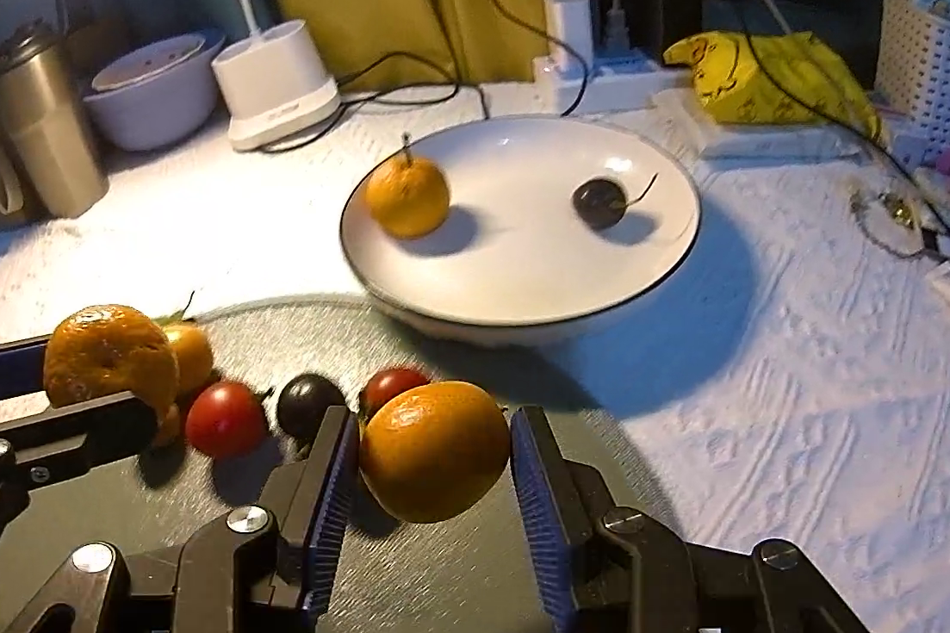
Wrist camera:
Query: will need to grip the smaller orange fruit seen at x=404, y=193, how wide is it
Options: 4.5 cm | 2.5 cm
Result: 4.5 cm
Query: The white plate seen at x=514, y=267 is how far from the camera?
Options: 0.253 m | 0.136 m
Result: 0.253 m
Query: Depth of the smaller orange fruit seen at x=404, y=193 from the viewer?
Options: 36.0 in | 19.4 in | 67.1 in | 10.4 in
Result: 10.4 in
